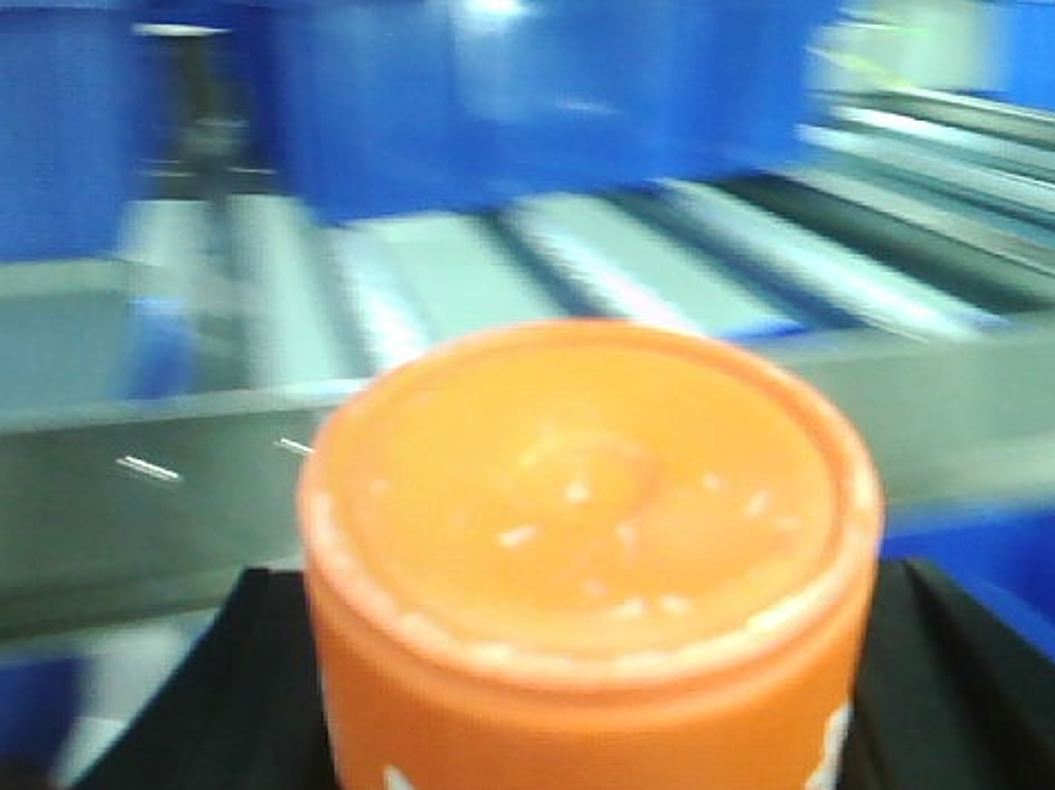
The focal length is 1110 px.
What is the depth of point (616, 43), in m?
0.882
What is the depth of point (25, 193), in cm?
62.7
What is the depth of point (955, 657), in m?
0.094
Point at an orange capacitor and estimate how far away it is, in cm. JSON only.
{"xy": [592, 599], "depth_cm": 7.7}
